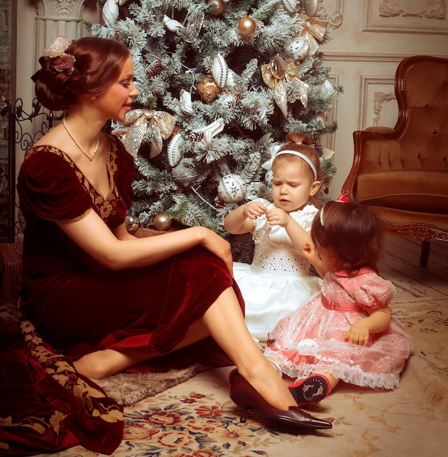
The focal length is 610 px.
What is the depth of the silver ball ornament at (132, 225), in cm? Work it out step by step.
Opposite edges: (132, 216), (132, 233)
Actual size ≈ 8.6 cm
Size in pixels = 233 − 216 = 17 px
Distance from the camera = focal length × actual size / size in pixels = 610 × 8.6 / 17 = 308.6 cm
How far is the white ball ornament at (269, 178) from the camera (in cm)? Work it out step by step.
Opposite edges: (268, 170), (268, 185)
Actual size ≈ 7.3 cm
Size in pixels = 185 − 170 = 15 px
Distance from the camera = focal length × actual size / size in pixels = 610 × 7.3 / 15 = 296.9 cm
